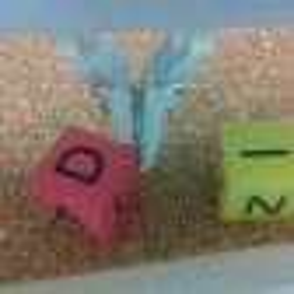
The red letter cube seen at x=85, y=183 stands 4.3 cm high.
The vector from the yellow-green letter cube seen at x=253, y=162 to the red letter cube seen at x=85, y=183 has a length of 7.0 cm.
